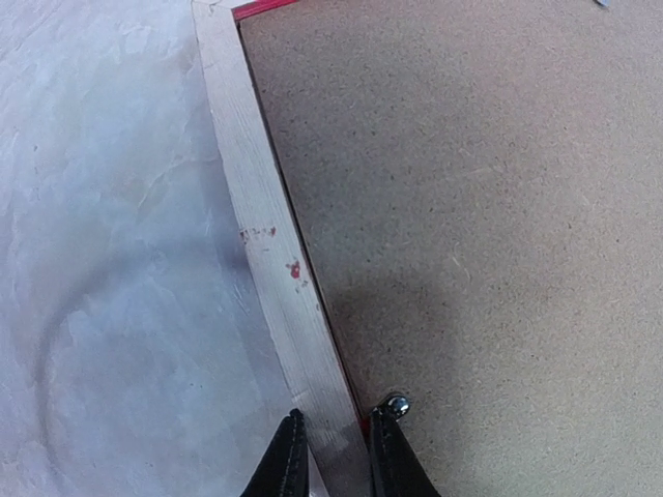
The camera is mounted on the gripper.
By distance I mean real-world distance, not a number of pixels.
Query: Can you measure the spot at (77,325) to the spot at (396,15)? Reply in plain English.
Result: It's about 7.0 inches.
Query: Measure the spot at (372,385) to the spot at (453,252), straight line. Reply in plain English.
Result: I get 1.9 inches.
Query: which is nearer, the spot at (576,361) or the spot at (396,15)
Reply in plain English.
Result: The spot at (576,361), I think.
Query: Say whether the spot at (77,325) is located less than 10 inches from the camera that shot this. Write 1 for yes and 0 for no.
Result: 1
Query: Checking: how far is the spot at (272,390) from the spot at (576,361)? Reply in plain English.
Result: Best guess: 4.1 inches.
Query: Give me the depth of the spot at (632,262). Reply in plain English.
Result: I'd say 4.0 inches.
